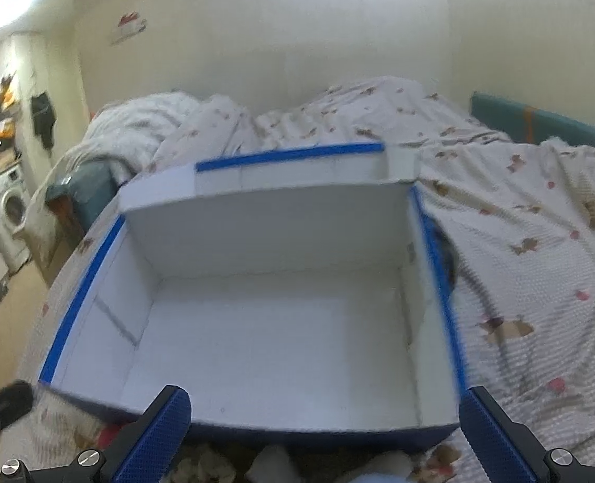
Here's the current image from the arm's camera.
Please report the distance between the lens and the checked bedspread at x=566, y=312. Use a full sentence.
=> By my estimate, the checked bedspread at x=566, y=312 is 294 mm from the camera.
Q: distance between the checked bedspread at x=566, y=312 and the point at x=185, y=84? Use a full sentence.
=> A string stretched from the checked bedspread at x=566, y=312 to the point at x=185, y=84 would measure 1836 mm.
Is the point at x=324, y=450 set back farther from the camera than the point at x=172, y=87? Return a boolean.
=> false
